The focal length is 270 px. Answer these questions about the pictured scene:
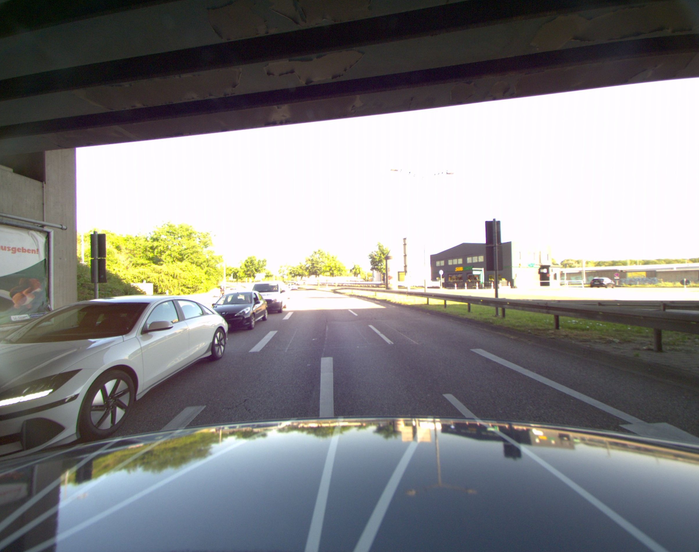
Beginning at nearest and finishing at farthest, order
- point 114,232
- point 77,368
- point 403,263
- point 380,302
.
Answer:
point 77,368
point 380,302
point 403,263
point 114,232

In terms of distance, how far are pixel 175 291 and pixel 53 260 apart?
39.6 m

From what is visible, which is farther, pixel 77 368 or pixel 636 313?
pixel 636 313

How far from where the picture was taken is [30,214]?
703cm

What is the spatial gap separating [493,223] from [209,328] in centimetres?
958

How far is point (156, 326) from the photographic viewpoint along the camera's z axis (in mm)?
4058

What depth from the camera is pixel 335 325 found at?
10.5 meters

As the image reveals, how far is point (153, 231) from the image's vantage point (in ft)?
169

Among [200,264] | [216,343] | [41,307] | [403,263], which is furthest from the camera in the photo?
[200,264]

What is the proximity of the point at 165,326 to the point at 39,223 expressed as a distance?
7.02 m

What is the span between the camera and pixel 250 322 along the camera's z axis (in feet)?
30.5

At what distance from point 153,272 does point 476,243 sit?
53.1m

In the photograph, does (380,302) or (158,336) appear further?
(380,302)

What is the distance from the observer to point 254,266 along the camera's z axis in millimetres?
53709

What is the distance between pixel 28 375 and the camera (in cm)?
250

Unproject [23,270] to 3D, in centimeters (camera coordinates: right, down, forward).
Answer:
(-857, -13, 672)

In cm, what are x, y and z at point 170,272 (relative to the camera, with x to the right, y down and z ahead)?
(-2863, -48, 4161)

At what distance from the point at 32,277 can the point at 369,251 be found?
50736mm

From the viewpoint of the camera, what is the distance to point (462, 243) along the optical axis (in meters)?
50.7

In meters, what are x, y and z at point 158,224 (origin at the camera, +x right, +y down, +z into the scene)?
(-38.53, -10.35, 52.74)

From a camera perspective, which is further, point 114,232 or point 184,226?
point 114,232

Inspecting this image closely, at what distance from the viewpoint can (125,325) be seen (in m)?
3.74

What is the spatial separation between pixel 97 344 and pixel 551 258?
5722 centimetres
